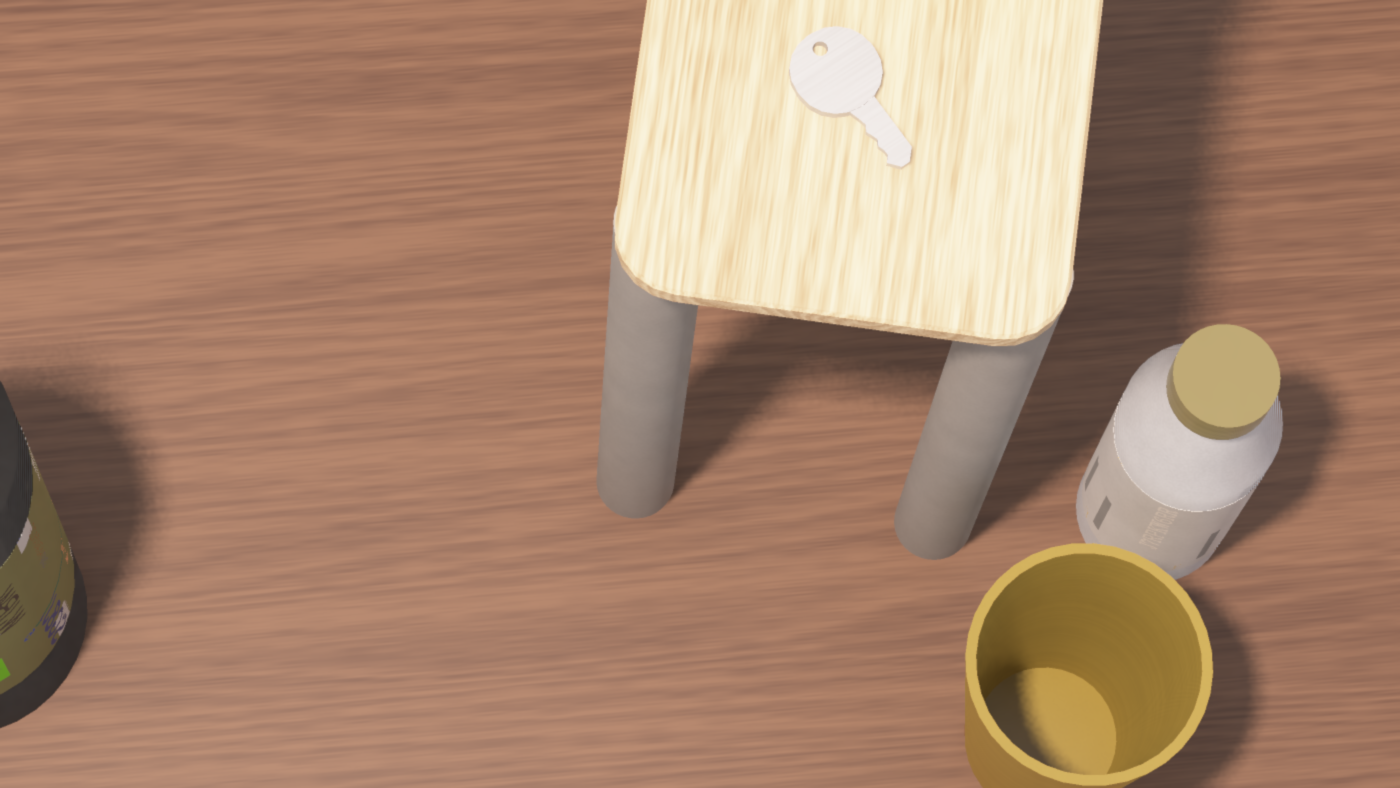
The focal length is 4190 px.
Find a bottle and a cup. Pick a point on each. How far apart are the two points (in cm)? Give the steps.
Bottle: pixel (1184, 449), depth ≈ 118.4 cm
Cup: pixel (1082, 671), depth ≈ 127.8 cm
Gap in the image plane ≈ 7.2 cm
Depth gap = 127.8 - 118.4 = 9.4 cm
Straight-line distance = sqrt(gap in the image plane^2 + depth gap^2) = sqrt(7.2^2 + 9.4^2) = 11.8 cm
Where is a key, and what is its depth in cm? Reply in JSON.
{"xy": [847, 86], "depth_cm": 106.8}
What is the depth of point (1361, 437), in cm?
131.3
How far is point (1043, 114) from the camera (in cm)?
107.1
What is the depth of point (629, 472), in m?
1.25
